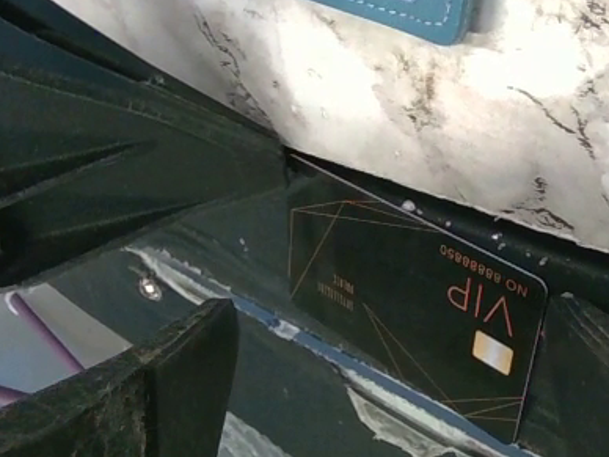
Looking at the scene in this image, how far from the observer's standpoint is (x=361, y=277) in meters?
0.190

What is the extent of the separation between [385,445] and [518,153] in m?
0.114

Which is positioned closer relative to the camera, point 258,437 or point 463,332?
point 463,332

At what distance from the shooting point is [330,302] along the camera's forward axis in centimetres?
20.6

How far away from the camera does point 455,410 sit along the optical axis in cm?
17.9

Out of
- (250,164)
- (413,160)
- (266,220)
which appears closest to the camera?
(413,160)

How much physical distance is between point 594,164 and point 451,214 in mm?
41

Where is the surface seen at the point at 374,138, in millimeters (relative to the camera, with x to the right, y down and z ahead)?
(17, -22, 164)

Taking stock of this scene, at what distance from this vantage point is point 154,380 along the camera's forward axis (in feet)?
0.352

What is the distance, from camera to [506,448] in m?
0.170

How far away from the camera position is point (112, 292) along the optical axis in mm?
328

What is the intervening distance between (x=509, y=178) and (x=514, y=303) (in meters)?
0.031

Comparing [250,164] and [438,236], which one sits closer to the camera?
[438,236]

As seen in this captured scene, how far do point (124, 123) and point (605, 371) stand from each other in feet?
0.398

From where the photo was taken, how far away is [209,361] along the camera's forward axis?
13.3 centimetres

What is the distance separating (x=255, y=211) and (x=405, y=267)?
62 mm

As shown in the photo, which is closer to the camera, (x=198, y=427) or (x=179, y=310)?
(x=198, y=427)

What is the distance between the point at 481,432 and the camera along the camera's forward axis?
0.575 feet

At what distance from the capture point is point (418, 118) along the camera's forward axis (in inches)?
5.94

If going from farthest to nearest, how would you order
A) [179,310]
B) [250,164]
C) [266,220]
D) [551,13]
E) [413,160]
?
[179,310], [266,220], [250,164], [413,160], [551,13]

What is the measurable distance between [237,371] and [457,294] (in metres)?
0.125

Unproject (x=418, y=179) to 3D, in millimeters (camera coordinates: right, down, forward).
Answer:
(27, -11, 158)

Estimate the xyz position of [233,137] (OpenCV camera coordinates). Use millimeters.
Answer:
(-17, -23, 178)
